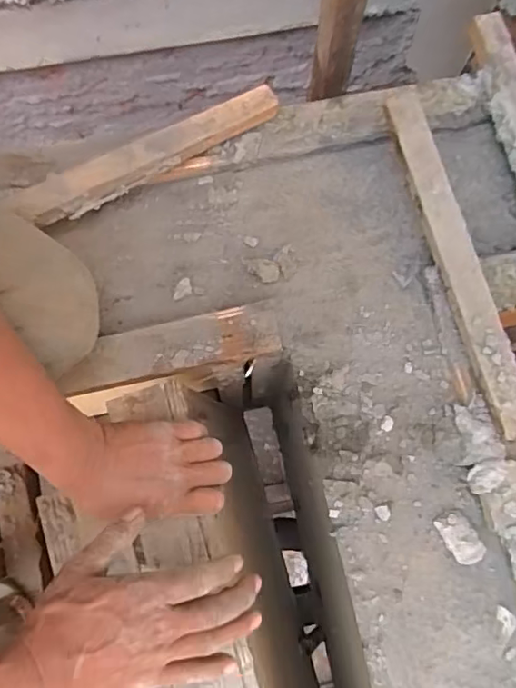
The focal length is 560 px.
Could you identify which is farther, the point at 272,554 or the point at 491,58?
the point at 272,554

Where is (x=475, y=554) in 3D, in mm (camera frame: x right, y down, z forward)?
(197, 191, 492)

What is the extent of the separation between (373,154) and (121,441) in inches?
15.29

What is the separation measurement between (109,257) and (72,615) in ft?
1.077

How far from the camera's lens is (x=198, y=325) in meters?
0.534

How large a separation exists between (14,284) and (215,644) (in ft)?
0.988

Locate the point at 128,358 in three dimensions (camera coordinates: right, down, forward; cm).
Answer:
(-12.1, 1.4, 52.6)

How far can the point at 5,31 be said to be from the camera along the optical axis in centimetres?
151.7

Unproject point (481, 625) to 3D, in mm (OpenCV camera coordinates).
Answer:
(201, 254, 487)

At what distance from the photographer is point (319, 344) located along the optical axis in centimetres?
54.2

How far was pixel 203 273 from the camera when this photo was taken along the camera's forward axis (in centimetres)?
56.2

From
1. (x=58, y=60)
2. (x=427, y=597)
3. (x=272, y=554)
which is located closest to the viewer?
(x=427, y=597)

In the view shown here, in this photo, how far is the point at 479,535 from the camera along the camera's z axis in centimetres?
50.4

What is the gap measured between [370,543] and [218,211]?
0.357 meters

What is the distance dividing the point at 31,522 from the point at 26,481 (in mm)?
63

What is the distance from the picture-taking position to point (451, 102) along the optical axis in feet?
1.941

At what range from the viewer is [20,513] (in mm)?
877

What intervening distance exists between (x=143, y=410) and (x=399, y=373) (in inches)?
9.75

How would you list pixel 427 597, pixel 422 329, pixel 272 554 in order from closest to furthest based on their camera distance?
pixel 427 597 < pixel 422 329 < pixel 272 554

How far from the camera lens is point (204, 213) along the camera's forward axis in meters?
0.577

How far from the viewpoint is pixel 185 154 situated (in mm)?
562

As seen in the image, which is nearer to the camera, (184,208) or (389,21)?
(184,208)
